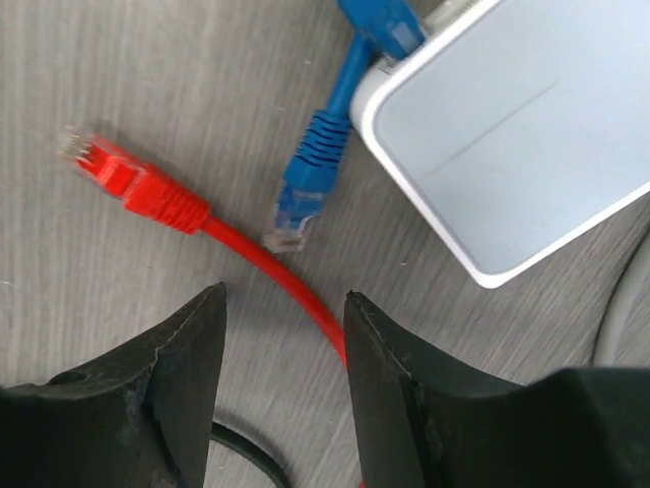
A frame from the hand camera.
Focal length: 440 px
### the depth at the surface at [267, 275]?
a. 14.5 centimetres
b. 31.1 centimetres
a.

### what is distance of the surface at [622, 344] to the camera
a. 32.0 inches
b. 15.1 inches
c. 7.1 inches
c.

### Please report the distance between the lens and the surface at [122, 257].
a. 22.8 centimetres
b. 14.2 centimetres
b.

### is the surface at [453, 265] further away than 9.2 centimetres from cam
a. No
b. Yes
b.

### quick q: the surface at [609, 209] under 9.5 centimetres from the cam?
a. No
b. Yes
a.

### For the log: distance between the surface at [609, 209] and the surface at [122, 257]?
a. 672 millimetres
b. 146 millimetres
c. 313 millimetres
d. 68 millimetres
b.

